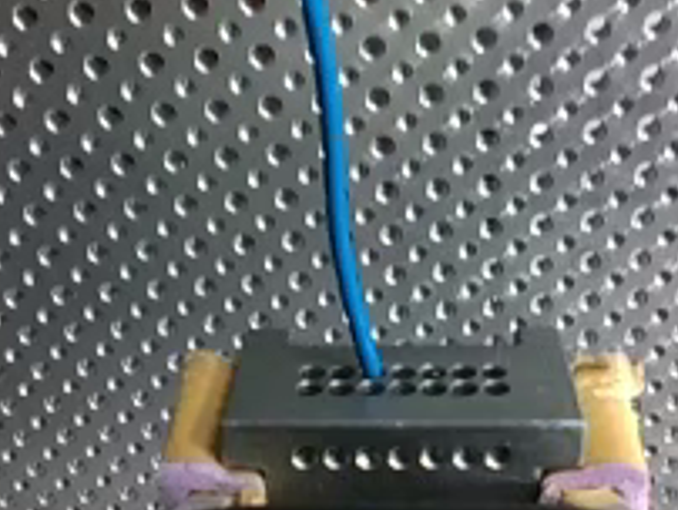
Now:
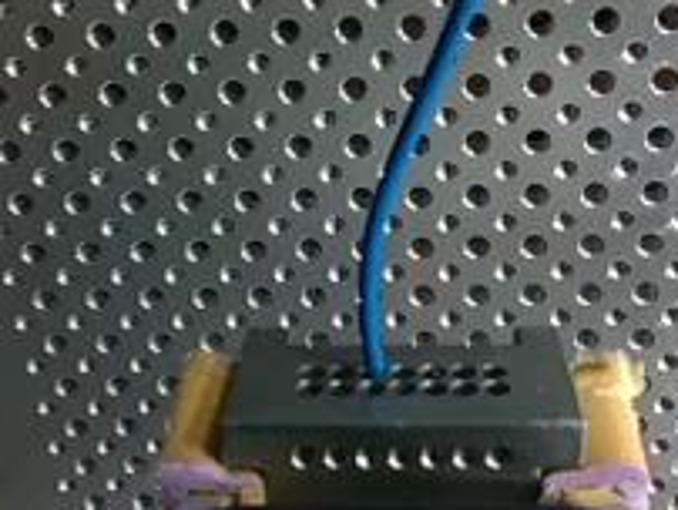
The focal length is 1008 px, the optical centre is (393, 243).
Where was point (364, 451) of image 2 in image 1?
moved
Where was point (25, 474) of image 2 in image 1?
out of view
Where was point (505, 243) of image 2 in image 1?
[166, 5]
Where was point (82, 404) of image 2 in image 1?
out of view
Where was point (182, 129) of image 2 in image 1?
out of view
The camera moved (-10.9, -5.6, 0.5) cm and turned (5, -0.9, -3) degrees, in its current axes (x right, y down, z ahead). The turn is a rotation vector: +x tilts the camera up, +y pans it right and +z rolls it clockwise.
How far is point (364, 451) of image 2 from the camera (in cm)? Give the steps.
Match in image 1: it moved, so can't triangulate
Depth ≈ 11.1 cm
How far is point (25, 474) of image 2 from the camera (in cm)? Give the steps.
Match in image 1: out of view, so can't triangulate
Depth ≈ 41.9 cm
